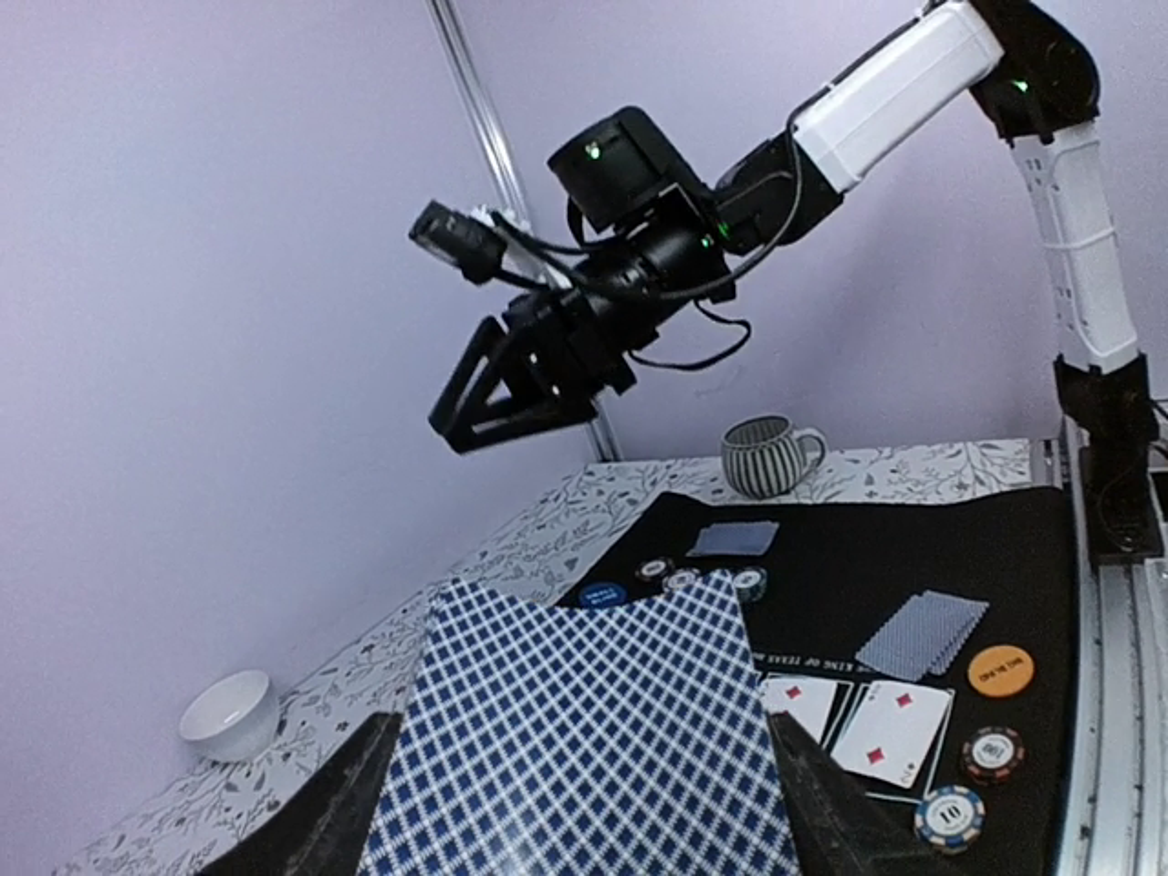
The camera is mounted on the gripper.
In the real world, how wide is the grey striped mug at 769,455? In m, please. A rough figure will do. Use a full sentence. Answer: To fit around the grey striped mug at 769,455, the fingers should spread 0.13 m.
